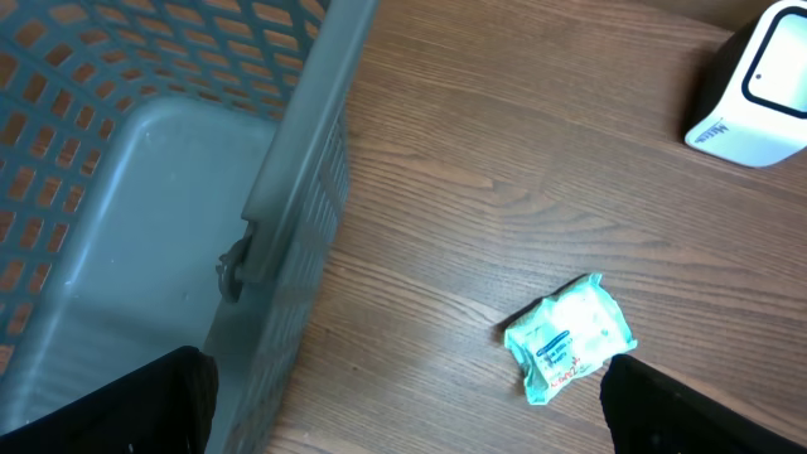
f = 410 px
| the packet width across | 0.07m |
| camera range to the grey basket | 0.39m |
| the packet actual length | 0.10m |
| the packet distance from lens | 0.37m |
